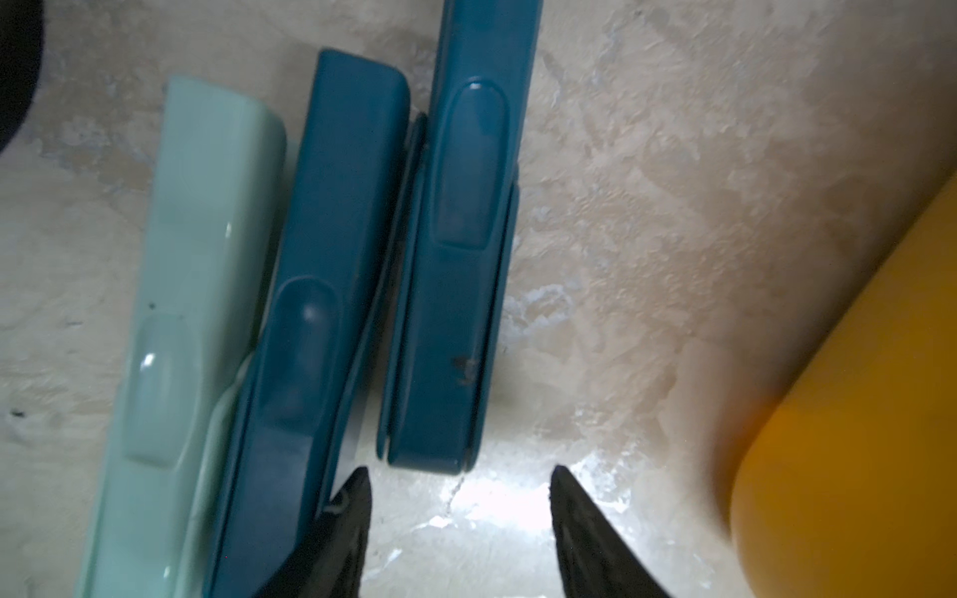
lateral gap from the gripper to the tray at (854, 415) (inches) = 3.9 right
finger alignment to the pale green pliers at (197, 249) (inches) = 2.3 left and 2.5 up
left-right and up-down from the gripper's centerline to the outer teal pliers at (465, 290) (inches) = 0.0 left and 2.1 up
required vertical gripper shift to the tray at (854, 415), wrist frame (inches) = 0.9 up
